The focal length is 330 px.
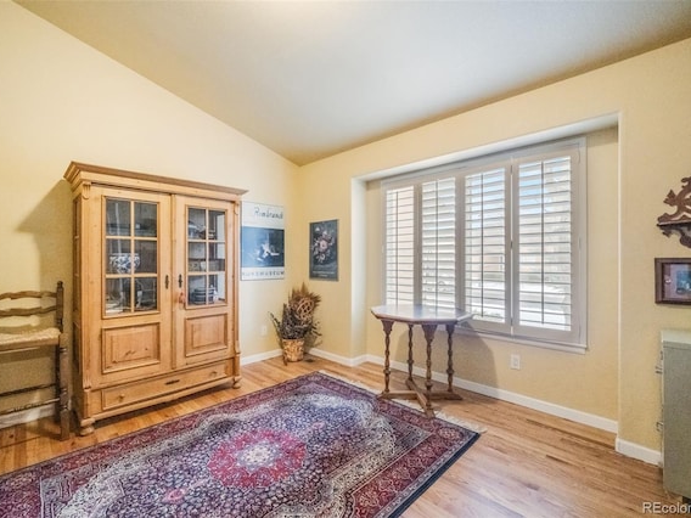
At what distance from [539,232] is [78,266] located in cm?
360

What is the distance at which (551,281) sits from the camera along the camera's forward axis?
2.71m

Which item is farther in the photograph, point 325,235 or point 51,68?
point 325,235

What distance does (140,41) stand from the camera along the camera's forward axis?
2.59 metres

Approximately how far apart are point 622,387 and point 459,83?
7.77 ft

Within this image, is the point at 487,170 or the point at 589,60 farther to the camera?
the point at 487,170

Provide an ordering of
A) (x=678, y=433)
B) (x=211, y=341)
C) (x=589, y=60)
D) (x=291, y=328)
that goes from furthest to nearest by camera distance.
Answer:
(x=291, y=328) > (x=211, y=341) > (x=589, y=60) > (x=678, y=433)

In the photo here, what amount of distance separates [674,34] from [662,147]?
0.63 metres

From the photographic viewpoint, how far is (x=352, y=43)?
2340 mm

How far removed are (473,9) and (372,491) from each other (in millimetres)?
2760

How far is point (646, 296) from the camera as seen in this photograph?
2105mm

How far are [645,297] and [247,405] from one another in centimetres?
290

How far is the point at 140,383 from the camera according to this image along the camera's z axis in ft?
8.36

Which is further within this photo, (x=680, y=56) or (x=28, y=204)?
(x=28, y=204)

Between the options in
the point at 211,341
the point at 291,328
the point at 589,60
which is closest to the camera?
the point at 589,60

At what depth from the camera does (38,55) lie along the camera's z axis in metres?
2.48

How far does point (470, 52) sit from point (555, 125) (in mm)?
818

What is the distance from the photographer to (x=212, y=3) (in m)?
2.16

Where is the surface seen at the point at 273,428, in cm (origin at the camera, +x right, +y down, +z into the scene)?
(-52, 122, 235)

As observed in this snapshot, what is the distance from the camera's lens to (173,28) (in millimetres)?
2404

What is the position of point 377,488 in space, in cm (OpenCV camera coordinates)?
(17, 122, 178)

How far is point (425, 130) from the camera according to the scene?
10.5 ft

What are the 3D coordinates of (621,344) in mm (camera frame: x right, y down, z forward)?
(1747, 547, 2191)
